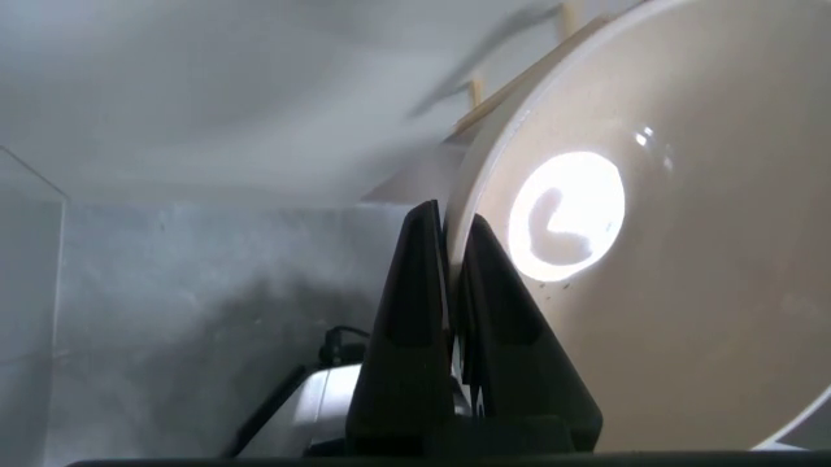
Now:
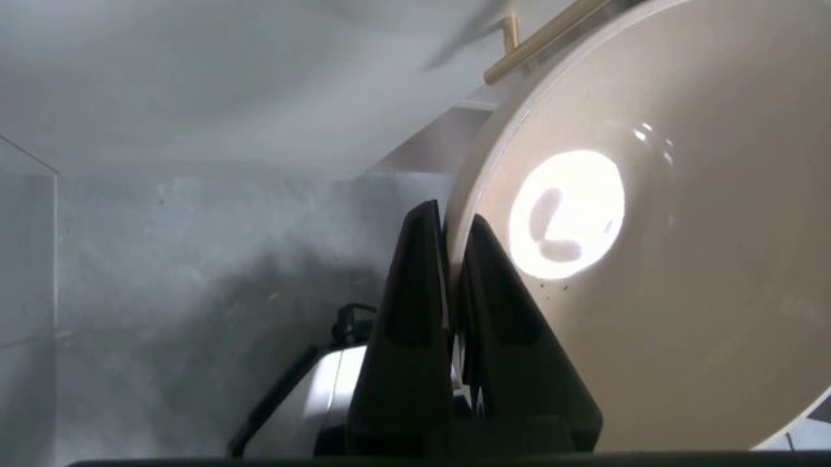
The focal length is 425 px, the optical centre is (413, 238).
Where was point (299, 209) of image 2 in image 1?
[291, 237]
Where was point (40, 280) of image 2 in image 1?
[43, 300]
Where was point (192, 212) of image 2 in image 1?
[190, 237]
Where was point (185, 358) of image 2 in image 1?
[176, 379]
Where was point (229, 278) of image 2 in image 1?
[222, 301]
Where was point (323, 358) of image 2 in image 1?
[311, 377]
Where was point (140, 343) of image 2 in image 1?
[134, 362]
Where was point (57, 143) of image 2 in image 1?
[74, 173]
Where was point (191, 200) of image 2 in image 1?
[189, 226]
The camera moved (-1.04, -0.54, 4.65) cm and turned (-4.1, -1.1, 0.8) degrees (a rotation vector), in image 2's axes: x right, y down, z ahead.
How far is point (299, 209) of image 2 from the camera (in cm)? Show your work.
Same point in image 1: (291, 237)
Lens distortion: small
Corrected for the turn = (291, 237) rotated by (4.1, 1.1, -0.8) degrees = (299, 208)
Disparity in y = 208 - 209 = -1 px, too small to triangulate
Depth: about 78.7 cm
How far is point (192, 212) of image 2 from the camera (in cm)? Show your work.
Same point in image 1: (190, 237)
Lens distortion: small
Corrected for the turn = (190, 237) rotated by (4.1, 1.1, -0.8) degrees = (200, 210)
Disparity in x = 200 - 192 = 8 px, too small to triangulate
Depth: about 70.9 cm
